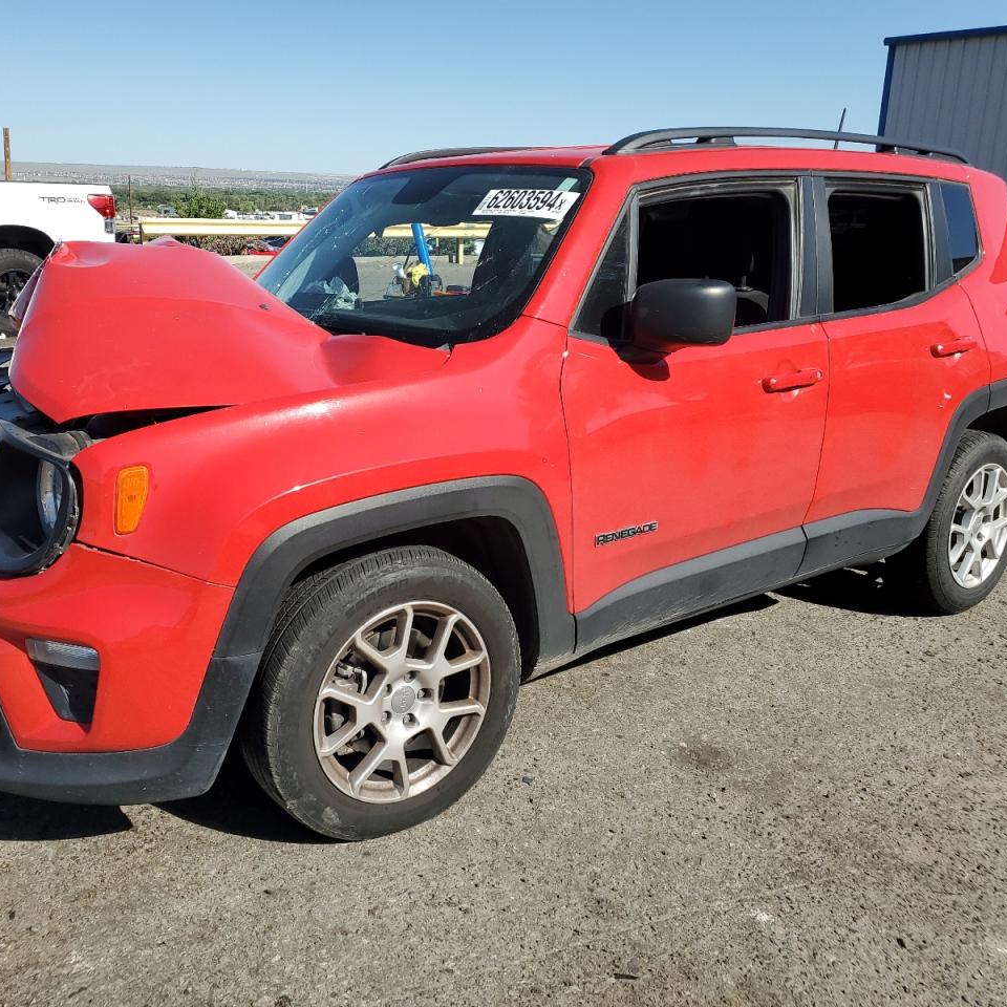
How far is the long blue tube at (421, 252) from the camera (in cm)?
350.8
